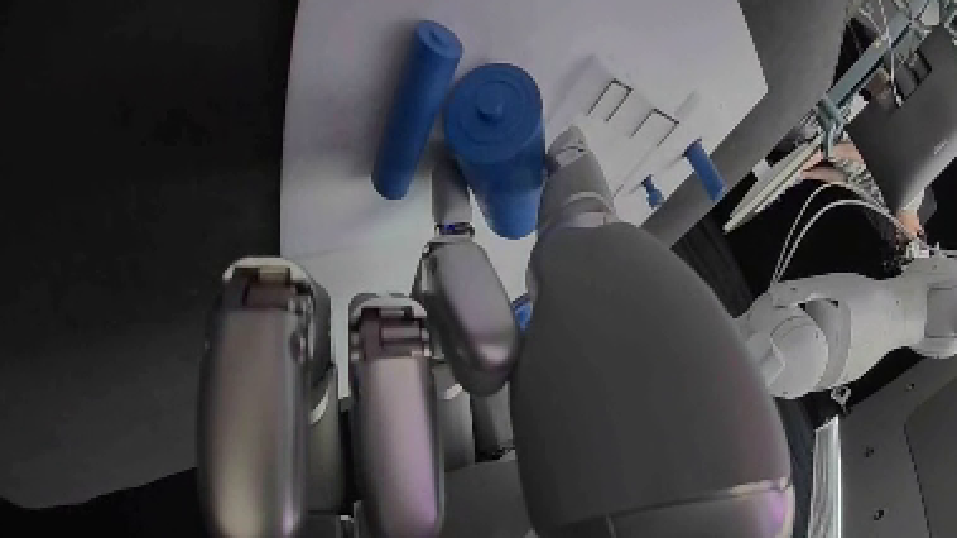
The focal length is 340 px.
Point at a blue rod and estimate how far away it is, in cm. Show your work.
Position in the image: (415, 102)
Opposite edges: (386, 195), (442, 27)
Span in the image = √((442 − 386)² + (195 − 27)²) = 177 px
Physical span ≈ 4.7 cm
Depth = focal length × physical span ÷ span in the image = 340 × 4.7 ÷ 177 = 9.0 cm
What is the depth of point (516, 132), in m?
0.10
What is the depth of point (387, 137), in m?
0.10
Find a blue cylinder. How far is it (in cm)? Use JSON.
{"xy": [496, 132], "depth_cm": 10.2}
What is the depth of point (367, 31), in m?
0.08
